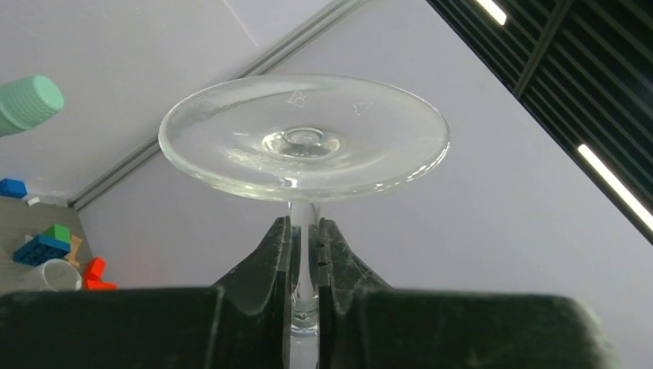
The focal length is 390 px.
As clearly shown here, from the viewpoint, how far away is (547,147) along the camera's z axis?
2.416 feet

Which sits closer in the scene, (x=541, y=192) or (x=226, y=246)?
(x=541, y=192)

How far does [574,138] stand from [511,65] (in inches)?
31.87

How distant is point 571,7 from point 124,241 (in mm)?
2714

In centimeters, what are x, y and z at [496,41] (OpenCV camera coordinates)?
(142.0, -119.5, 328.8)

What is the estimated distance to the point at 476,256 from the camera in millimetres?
713

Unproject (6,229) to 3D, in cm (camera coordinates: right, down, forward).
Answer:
(-59.7, 8.4, 69.2)

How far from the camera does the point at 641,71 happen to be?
91.37 inches

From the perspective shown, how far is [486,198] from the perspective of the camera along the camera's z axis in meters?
0.73

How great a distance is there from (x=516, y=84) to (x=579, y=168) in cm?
313.2

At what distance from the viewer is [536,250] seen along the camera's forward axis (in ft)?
2.29

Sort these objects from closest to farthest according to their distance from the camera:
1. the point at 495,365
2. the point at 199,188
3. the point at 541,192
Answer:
1. the point at 495,365
2. the point at 541,192
3. the point at 199,188

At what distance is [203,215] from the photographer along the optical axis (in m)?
0.85

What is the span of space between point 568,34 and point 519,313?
10.328ft

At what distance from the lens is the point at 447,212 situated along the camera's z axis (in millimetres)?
740

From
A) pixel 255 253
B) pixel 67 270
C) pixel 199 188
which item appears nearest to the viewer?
pixel 255 253

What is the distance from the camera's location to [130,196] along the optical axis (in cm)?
89.6

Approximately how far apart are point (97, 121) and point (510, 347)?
873 mm

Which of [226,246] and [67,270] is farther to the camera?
[226,246]

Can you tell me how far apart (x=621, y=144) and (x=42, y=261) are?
3449mm

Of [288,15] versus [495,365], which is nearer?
[495,365]

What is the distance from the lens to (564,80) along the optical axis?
9.634 feet

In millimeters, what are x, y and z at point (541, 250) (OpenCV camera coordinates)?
(376, 115, 696)
